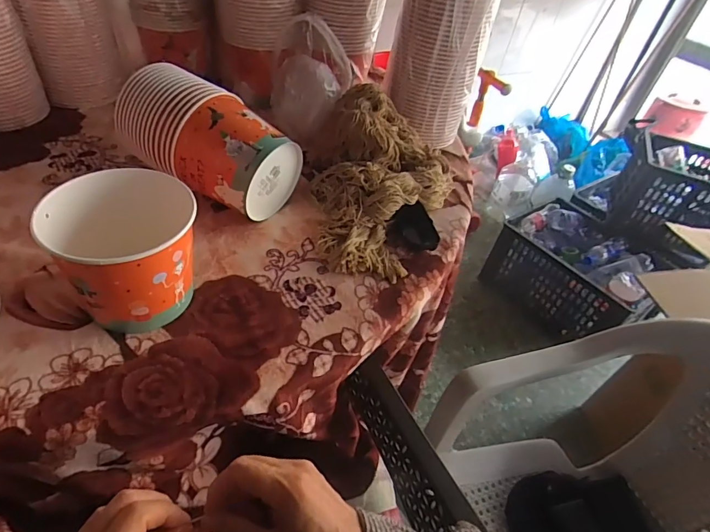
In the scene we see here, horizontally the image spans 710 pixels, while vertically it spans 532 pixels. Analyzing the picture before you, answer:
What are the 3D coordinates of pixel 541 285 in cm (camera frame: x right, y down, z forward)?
(64.7, 7.0, 157.8)

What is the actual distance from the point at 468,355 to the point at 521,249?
424 mm

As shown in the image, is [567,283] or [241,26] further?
[567,283]

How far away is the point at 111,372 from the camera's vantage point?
45.5cm

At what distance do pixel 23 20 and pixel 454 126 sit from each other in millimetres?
823

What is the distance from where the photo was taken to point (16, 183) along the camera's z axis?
0.661 metres

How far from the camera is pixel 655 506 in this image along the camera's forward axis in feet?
2.604

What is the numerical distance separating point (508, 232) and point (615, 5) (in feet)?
4.473

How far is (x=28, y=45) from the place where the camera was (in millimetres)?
758

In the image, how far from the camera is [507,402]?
4.592ft

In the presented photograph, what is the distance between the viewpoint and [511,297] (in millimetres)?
1693

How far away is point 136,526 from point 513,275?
61.89 inches

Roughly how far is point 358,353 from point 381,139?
0.374 meters

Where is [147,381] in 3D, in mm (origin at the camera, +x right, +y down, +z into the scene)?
(-227, 126, 455)

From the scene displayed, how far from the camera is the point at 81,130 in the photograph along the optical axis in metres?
0.805

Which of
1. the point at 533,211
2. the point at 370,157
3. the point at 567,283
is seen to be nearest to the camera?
the point at 370,157

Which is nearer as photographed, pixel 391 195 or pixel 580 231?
pixel 391 195

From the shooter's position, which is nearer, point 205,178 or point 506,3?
point 205,178

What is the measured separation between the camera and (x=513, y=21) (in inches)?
81.44

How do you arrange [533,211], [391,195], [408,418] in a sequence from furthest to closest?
[533,211], [391,195], [408,418]

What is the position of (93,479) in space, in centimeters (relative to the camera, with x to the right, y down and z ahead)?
(-28.6, 23.3, 45.0)

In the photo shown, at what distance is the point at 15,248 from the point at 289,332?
0.404m

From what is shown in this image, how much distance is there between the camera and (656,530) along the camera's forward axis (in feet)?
2.574
